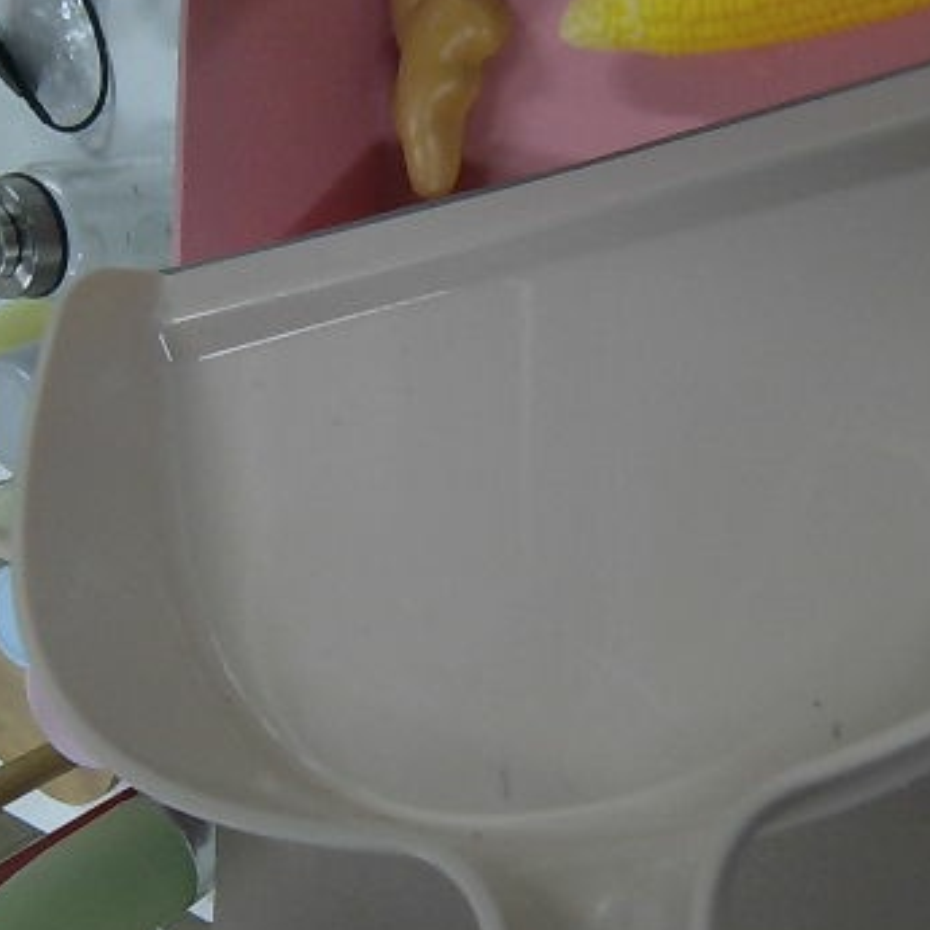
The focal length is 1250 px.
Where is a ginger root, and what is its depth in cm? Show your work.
Position in the image: (446, 6)
Endpoints: (398, 40), (503, 42)
Size in pixels = sqrt((503 - 398)**2 + (42 - 40)**2) = 105 px
True size ~ 3.9 cm
Distance = focal length * true size / size in pixels = 1250 * 3.9 / 105 = 46.4 cm
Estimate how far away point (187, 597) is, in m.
0.25
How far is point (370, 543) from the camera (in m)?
0.25
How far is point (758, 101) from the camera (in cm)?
42.0
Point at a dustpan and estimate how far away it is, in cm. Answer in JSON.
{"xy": [564, 532], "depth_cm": 23.8}
